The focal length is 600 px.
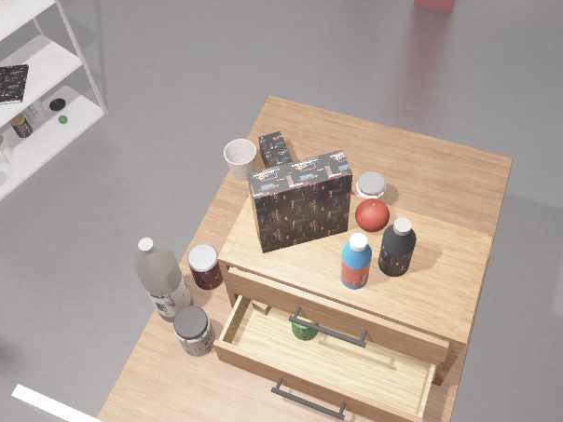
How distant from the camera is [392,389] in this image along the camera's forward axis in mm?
1304

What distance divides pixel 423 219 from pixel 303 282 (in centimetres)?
28.6

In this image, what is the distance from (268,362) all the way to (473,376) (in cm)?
109.2

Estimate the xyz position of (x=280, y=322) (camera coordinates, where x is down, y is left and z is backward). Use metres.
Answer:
(0.261, 0.004, -1.397)

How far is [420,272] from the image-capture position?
1174mm

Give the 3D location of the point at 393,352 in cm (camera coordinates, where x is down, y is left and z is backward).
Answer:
(31.7, -25.1, -134.8)

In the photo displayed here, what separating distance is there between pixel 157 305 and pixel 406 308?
55.9cm

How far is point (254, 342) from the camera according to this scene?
137.4cm

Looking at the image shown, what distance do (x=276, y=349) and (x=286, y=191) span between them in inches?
18.57

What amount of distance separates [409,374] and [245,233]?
480 millimetres

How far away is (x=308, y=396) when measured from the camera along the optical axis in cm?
132.4

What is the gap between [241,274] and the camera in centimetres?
121.1

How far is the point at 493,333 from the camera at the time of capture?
7.014ft

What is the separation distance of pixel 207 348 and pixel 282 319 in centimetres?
18.7

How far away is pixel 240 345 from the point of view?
4.503ft

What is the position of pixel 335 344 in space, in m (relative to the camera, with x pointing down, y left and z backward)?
(0.303, -0.121, -1.364)

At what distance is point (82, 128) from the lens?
272.2 centimetres

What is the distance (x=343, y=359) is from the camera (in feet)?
4.412
